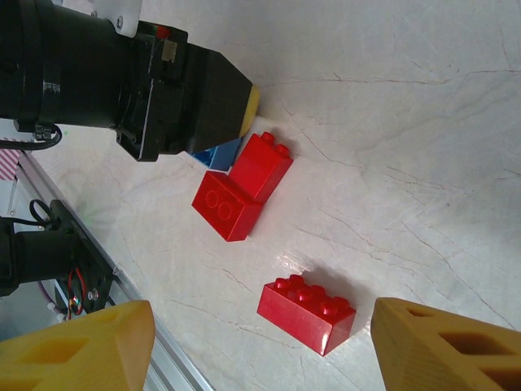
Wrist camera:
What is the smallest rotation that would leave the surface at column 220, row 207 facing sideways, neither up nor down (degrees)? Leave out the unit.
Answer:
89
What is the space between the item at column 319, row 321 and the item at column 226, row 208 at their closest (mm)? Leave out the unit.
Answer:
45
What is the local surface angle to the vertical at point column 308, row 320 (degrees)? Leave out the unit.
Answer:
88
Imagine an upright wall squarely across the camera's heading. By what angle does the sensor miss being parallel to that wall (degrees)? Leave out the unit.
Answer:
52
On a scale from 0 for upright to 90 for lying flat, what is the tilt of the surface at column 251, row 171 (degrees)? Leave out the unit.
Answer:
89
